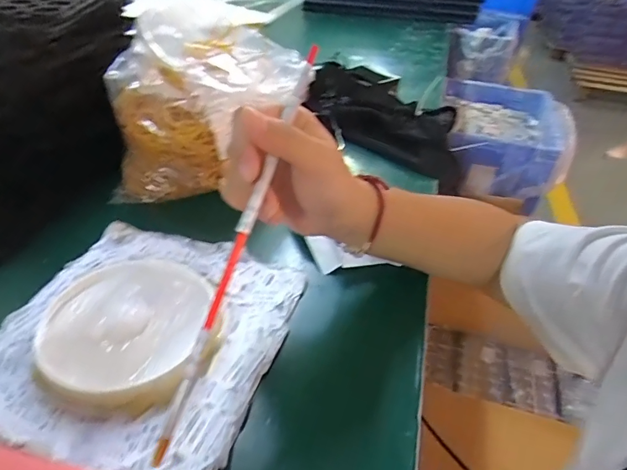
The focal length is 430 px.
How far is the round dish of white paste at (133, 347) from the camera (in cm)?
31.3
